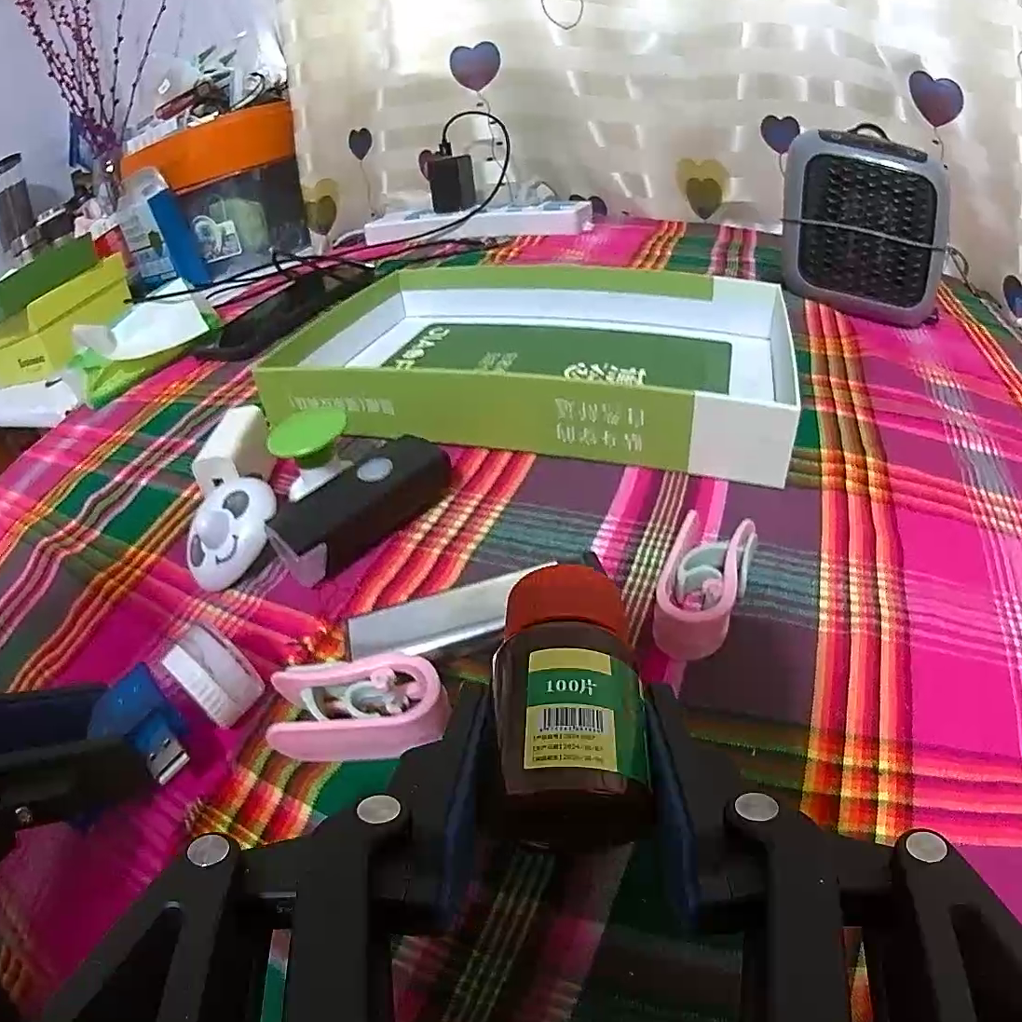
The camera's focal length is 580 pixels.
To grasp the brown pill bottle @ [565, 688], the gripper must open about 0.03 m.
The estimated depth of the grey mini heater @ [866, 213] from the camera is 0.29 m.
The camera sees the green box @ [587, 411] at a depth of 0.20 m.
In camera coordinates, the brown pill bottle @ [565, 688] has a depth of 0.10 m.
